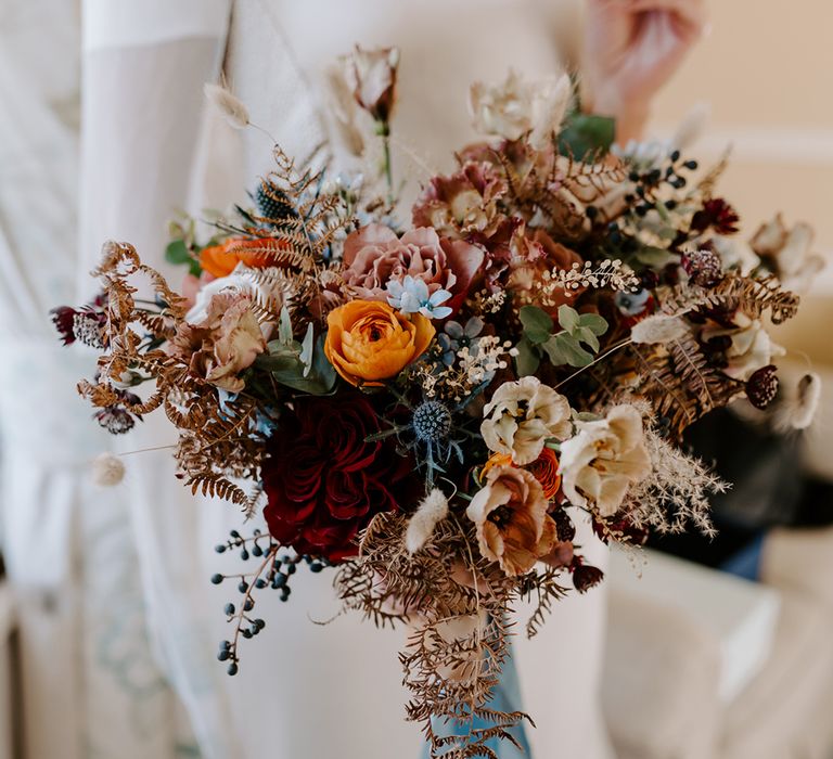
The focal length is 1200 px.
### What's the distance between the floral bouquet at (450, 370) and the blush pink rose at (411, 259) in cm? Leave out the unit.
6.6

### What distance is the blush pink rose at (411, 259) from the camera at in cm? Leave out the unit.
67.8

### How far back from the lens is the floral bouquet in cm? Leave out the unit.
67.3

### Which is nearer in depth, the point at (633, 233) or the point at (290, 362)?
point at (290, 362)

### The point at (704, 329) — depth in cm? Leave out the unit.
72.3

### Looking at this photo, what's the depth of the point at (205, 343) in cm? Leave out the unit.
65.7

